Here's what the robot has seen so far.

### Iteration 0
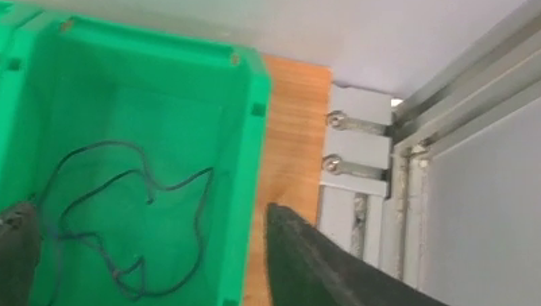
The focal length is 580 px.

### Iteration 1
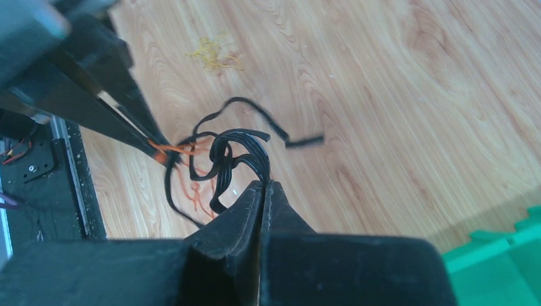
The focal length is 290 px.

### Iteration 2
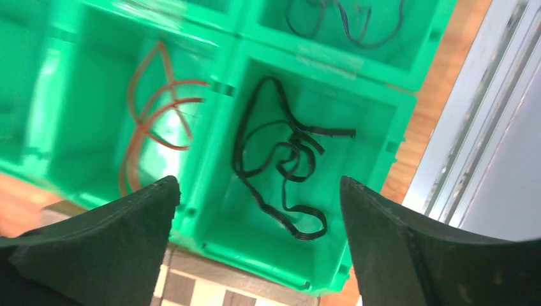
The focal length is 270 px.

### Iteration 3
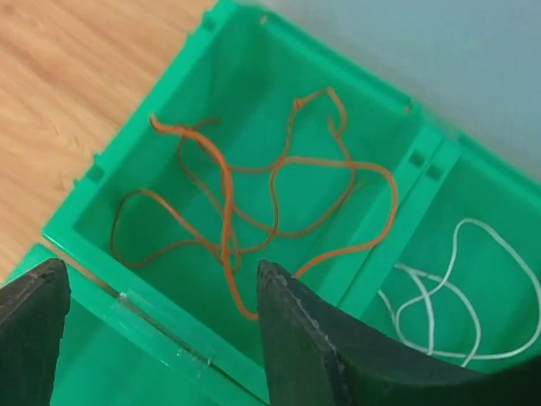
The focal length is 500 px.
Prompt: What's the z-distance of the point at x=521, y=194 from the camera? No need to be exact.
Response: It's roughly 11 in from the lens.

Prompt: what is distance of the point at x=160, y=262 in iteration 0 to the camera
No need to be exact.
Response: It's about 12 in away.

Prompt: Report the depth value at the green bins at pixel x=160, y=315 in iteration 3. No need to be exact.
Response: The green bins at pixel x=160, y=315 in iteration 3 sits about 8 in away.

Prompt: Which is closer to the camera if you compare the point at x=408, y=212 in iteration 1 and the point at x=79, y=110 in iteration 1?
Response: The point at x=79, y=110 in iteration 1, I think.

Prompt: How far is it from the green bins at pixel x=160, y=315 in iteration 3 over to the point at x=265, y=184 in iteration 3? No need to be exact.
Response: Straight line: 5 in.

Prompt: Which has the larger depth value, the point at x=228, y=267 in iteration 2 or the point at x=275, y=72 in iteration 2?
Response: The point at x=228, y=267 in iteration 2 lies farther out.

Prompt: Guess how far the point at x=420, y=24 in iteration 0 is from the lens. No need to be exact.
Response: I'd say 13 in.

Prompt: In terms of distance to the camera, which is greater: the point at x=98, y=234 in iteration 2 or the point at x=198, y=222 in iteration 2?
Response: Looks like the point at x=198, y=222 in iteration 2.

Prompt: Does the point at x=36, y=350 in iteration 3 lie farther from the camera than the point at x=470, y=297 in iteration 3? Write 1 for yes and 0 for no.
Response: 0

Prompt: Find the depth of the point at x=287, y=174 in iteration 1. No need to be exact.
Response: Roughly 16 in.

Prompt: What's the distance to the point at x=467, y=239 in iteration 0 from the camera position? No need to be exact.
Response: The depth is 14 in.

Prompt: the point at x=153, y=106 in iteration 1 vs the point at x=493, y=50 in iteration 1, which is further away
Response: The point at x=153, y=106 in iteration 1 lies farther out.

